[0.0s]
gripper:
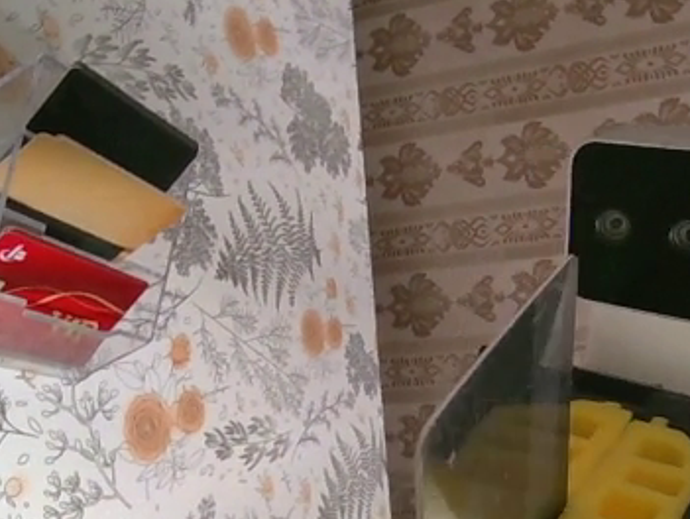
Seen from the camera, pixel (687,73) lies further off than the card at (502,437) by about 61 cm.
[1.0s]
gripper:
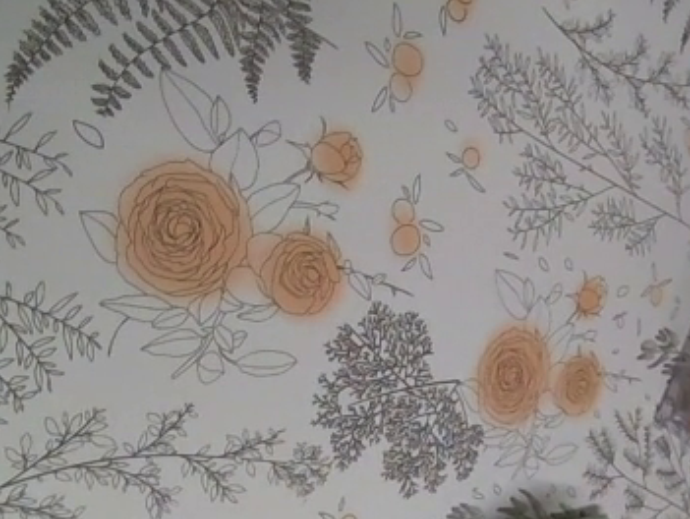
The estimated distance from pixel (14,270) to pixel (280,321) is 8 cm.
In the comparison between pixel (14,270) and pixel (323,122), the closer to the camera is pixel (14,270).
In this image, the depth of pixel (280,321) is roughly 25 cm.
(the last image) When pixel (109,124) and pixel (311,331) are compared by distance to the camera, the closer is pixel (109,124).
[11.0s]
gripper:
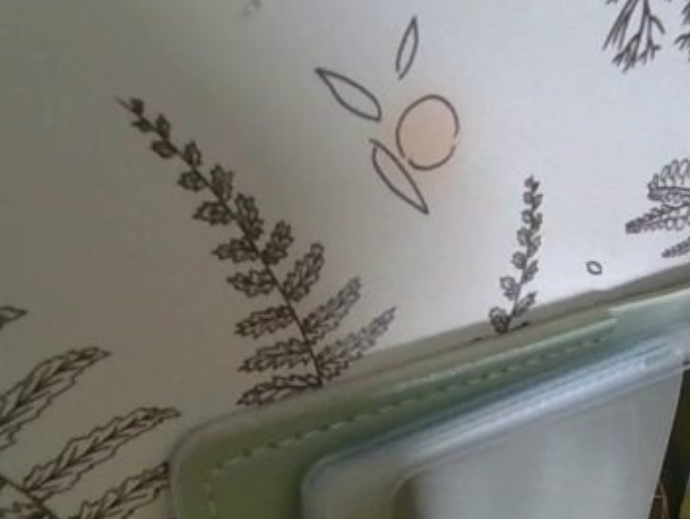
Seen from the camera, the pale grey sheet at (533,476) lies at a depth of 10 cm.
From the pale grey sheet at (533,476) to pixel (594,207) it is 4 cm.
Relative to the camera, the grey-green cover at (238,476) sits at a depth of 8 cm.
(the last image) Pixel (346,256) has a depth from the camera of 8 cm.
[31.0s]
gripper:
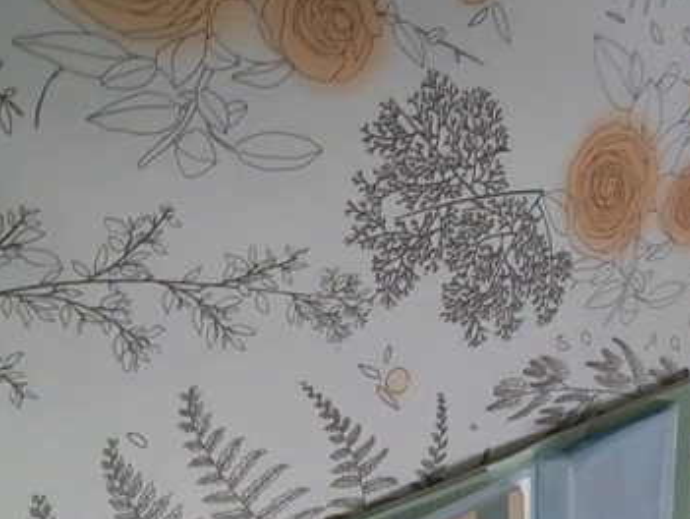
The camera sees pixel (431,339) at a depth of 20 cm.
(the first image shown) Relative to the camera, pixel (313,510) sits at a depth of 61 cm.
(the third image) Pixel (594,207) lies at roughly 9 cm from the camera.
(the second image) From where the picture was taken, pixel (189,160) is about 23 cm away.
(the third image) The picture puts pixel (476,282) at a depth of 9 cm.
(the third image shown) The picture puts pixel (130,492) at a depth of 8 cm.
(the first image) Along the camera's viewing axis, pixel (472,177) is 80 cm out.
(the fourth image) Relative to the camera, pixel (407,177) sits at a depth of 19 cm.
